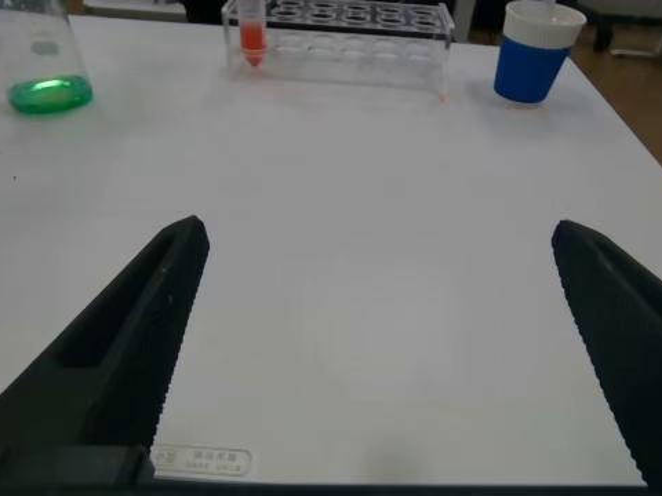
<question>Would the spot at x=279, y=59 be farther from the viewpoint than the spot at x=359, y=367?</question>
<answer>Yes.</answer>
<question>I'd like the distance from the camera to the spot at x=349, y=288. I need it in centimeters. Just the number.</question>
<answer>29.0</answer>
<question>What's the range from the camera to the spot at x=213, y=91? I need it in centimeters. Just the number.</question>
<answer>48.8</answer>
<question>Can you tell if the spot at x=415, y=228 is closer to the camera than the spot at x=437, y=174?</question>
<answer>Yes.</answer>
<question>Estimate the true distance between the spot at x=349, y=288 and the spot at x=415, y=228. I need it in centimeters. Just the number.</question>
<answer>8.1</answer>
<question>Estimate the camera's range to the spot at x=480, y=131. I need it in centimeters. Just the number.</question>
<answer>44.6</answer>
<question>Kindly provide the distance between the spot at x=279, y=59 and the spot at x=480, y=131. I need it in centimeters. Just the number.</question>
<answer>25.5</answer>
